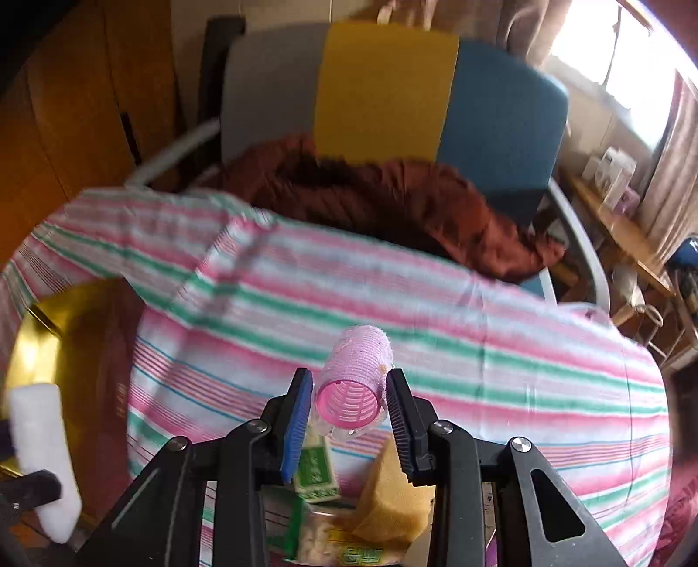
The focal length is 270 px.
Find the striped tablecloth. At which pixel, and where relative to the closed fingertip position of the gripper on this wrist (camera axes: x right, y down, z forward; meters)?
(436,305), offset (0.102, -0.036, 0.171)

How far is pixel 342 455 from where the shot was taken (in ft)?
0.674

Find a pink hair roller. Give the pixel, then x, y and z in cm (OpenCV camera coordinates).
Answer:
(356, 357), at (0.4, 2.7, 13.6)

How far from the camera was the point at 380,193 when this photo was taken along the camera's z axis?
39.6cm

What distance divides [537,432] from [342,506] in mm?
220

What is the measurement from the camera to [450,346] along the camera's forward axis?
27.2 centimetres

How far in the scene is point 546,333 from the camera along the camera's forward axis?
0.290 metres

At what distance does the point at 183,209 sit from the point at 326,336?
34.0cm

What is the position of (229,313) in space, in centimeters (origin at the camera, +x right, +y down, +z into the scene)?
(-12.8, 0.9, 27.0)

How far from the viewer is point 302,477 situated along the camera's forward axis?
0.167 m

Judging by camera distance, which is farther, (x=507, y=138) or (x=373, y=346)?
(x=507, y=138)

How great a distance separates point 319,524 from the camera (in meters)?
0.141

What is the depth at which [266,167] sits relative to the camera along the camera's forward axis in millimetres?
439

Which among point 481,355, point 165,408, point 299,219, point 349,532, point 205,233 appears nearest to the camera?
point 349,532

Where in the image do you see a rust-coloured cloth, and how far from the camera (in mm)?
(392, 204), 391 mm

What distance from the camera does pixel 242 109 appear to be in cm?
68.2

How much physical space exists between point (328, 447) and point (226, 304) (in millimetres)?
186

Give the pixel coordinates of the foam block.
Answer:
(39,454)

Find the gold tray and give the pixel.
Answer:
(34,349)

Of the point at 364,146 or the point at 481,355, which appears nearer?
the point at 481,355

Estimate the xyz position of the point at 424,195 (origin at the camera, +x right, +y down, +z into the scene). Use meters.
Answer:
(0.124, -0.178, 0.397)

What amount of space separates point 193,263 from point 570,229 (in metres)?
0.805
